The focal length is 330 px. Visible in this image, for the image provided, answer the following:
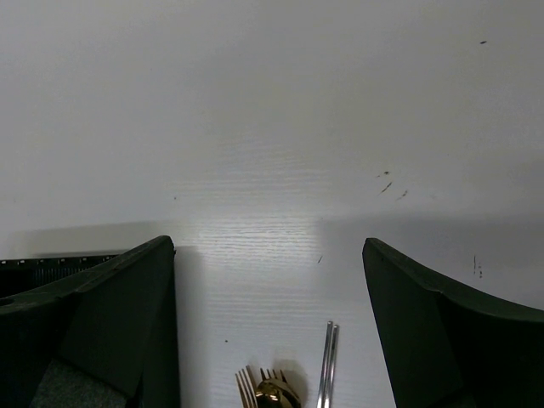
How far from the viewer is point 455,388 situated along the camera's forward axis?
0.072m

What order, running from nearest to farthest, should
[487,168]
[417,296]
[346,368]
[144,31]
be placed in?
[417,296] < [487,168] < [346,368] < [144,31]

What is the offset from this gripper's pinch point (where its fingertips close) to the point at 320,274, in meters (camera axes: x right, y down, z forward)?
(0.040, 0.043, 0.132)

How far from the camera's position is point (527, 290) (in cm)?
23.5

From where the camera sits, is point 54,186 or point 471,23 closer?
point 471,23

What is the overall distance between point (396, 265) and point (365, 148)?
185 millimetres

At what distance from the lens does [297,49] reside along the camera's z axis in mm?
301

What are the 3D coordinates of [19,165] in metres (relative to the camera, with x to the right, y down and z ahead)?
(-0.320, -0.045, 0.406)

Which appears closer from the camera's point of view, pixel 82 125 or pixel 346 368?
pixel 346 368

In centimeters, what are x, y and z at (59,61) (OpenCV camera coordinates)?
(-26.3, -16.8, 39.5)

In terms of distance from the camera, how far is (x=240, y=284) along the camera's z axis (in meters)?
0.304

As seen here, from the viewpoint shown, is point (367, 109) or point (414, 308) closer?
point (414, 308)

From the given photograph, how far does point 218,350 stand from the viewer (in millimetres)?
307

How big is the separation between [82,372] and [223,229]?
0.231 metres

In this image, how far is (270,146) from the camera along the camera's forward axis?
30.3 cm

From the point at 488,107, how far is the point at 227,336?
0.288 metres

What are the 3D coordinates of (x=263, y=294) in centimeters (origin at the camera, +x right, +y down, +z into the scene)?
(-1.5, 8.3, 29.7)

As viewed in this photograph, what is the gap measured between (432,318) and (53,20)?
20.27 inches

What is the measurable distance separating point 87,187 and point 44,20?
22.5 centimetres

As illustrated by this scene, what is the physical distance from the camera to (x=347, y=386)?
26.9 centimetres

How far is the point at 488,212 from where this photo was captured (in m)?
0.245

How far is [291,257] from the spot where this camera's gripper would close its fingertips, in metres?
0.145

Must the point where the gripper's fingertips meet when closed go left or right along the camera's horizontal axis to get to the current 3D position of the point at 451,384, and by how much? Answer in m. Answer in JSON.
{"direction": "right", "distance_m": 0.044}

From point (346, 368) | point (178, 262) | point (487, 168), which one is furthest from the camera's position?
point (178, 262)

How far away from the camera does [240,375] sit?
0.297m

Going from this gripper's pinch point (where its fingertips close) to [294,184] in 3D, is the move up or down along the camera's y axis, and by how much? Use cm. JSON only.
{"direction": "up", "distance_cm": 3.4}

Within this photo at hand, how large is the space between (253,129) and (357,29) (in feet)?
0.409
